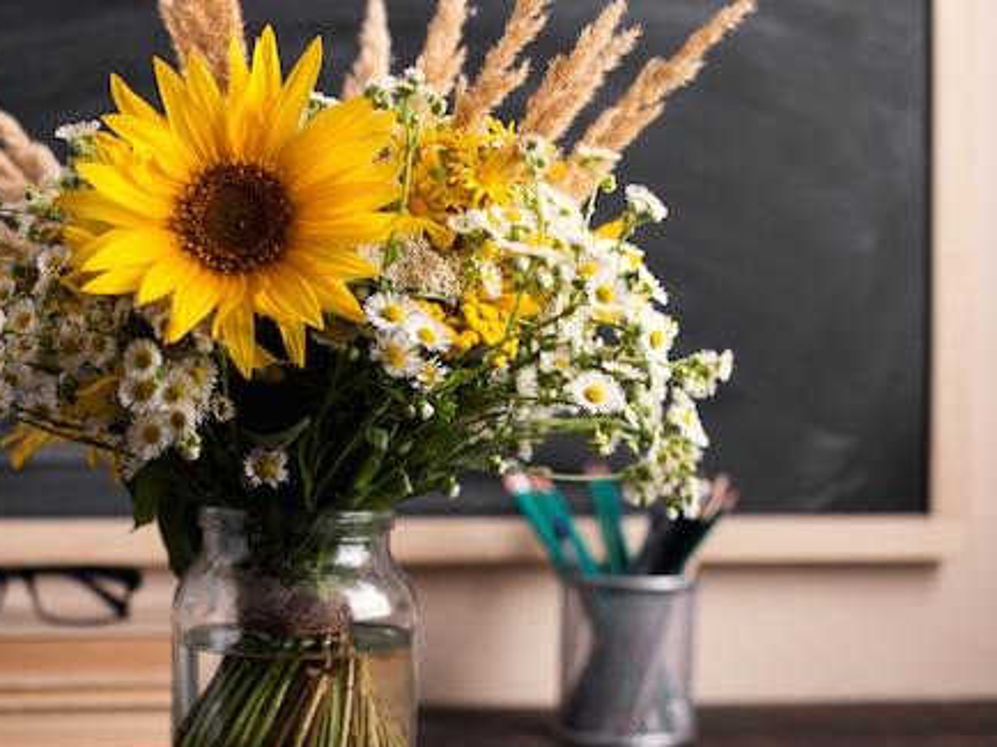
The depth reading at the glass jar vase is 99 cm.
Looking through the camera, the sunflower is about 94 cm away.
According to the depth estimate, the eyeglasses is 142 cm from the camera.
